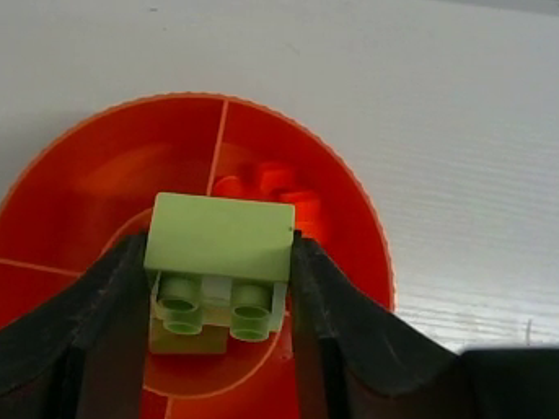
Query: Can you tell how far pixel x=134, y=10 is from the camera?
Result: 32.6 cm
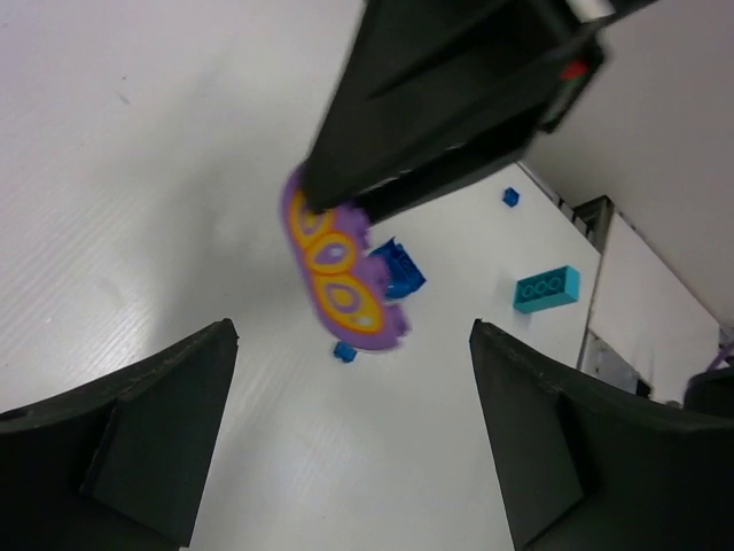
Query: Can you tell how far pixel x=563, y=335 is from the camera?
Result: 49.5 cm
